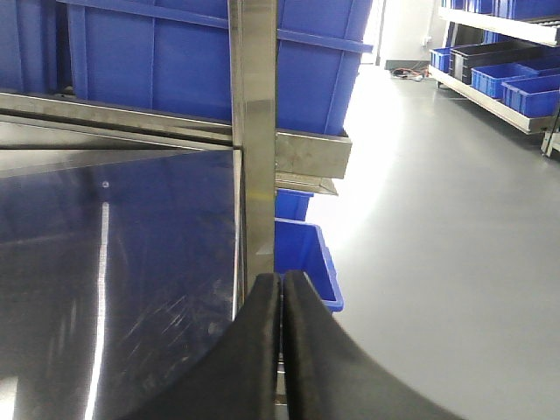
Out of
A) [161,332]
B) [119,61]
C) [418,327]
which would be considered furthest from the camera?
[418,327]

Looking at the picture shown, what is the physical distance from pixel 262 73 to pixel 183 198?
0.22 m

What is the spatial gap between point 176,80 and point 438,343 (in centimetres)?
114.9

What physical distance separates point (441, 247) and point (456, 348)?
589 millimetres

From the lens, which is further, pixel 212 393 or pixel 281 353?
pixel 281 353

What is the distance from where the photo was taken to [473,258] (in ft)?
5.89

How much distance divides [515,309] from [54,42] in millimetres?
1574

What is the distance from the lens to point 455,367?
128.6cm

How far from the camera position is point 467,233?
1981mm

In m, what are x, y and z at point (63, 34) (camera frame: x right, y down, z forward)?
(-0.347, -0.260, 0.702)

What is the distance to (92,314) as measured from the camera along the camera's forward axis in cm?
32.3

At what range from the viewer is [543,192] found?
2.36 m

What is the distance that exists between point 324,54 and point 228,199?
0.33m

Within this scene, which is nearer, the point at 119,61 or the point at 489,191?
the point at 119,61

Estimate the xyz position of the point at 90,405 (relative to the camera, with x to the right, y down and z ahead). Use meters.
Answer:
(-0.109, 0.121, 0.253)

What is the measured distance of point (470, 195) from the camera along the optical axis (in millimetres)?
2319

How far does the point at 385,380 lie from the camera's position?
6.9 cm

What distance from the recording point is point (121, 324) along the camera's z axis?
31.5cm

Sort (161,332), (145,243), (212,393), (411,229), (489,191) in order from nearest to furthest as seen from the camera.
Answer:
(212,393)
(161,332)
(145,243)
(411,229)
(489,191)

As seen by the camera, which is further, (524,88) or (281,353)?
(524,88)

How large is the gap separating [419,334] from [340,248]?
20.64 inches

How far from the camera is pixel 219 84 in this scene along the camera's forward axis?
704 millimetres

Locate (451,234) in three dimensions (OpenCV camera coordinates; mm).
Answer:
(768, 174, 1962)
